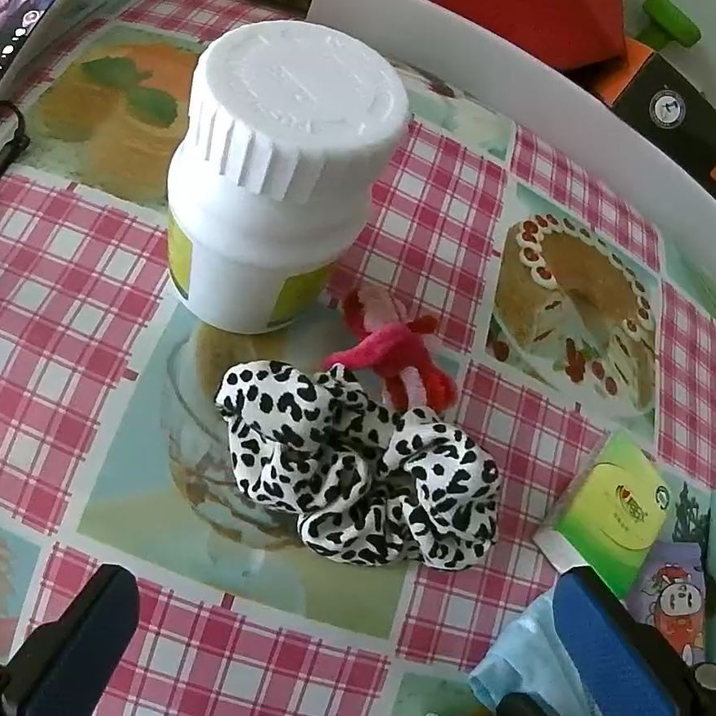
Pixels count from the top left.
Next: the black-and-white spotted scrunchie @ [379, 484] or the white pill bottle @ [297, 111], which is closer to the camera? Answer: the white pill bottle
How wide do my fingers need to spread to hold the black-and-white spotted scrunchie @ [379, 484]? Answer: 4.9 centimeters
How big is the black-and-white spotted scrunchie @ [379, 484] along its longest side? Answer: 9.4 centimeters
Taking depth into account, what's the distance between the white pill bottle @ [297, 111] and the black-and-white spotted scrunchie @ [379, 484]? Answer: 11.2 centimeters
